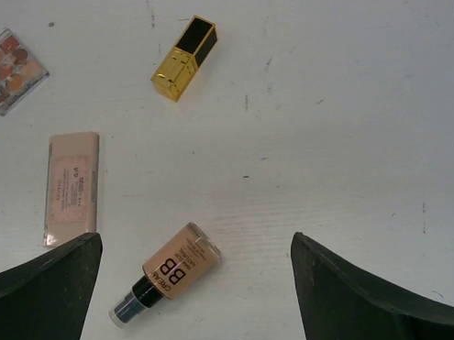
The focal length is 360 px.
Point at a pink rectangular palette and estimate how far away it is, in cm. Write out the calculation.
Pixel: (71, 187)
Edges: (46, 189), (96, 191)
Size in the image = √((96 − 46)² + (191 − 189)²) = 50 px
Physical size ≈ 4.7 cm
Distance = focal length × physical size / size in the image = 360 × 4.7 / 50 = 33.8 cm
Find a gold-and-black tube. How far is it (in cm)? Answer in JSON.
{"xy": [183, 60], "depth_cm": 31.6}
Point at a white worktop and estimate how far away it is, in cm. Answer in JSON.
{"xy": [357, 143], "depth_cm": 29.8}
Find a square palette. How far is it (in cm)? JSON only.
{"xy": [5, 70], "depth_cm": 36.5}
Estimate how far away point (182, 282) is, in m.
0.267
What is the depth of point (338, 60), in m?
0.316
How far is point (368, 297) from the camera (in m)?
0.084
